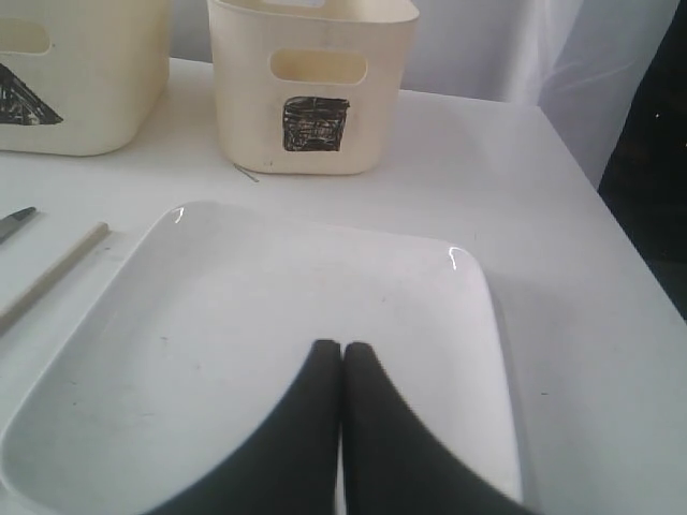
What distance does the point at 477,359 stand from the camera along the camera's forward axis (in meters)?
0.33

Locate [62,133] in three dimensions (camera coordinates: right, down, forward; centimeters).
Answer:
(-24.0, -8.8, 45.9)

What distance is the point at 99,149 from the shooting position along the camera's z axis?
0.49 metres

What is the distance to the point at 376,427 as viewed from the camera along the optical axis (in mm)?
81

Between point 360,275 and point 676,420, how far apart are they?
0.21 metres

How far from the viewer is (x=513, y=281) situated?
404 mm

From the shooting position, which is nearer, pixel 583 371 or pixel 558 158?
pixel 583 371

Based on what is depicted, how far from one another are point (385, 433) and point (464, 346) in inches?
10.68

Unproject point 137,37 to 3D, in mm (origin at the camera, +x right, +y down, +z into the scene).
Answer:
(-180, -175, 470)

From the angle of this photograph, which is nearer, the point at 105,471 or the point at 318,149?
the point at 105,471

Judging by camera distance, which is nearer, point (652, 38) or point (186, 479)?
point (186, 479)

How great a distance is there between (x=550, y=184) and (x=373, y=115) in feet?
0.68

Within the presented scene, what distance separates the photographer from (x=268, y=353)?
31.9cm

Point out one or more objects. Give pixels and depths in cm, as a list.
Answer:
- triangle bin (75,75): 42.6 cm
- square bin (312,87): 43.5 cm
- white plate (269,355): 31.7 cm

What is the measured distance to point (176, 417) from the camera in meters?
0.28

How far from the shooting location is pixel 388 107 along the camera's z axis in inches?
18.70

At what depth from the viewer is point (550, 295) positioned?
39.5 cm

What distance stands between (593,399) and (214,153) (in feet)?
1.28
